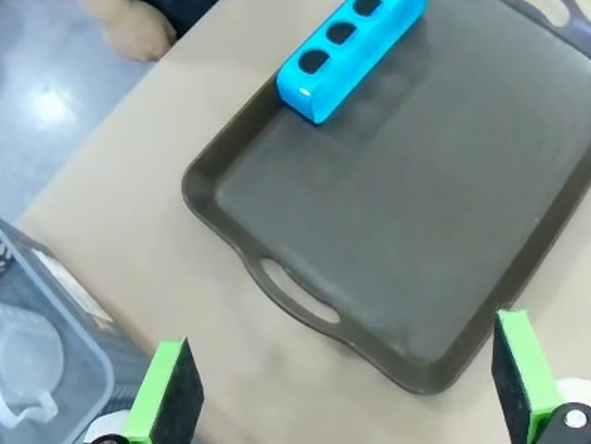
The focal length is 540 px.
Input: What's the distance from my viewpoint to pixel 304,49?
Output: Approximately 0.448 meters.
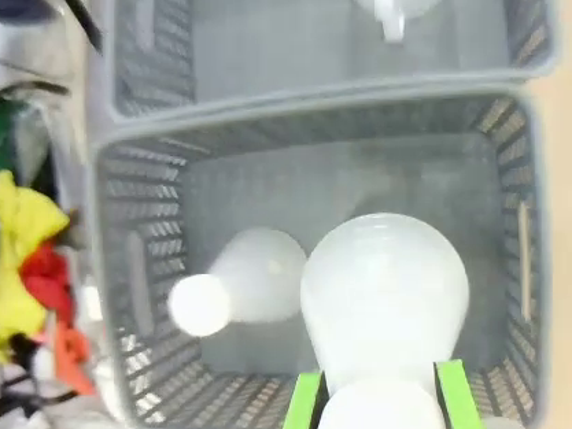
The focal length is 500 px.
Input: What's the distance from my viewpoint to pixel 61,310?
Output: Approximately 1.344 meters.
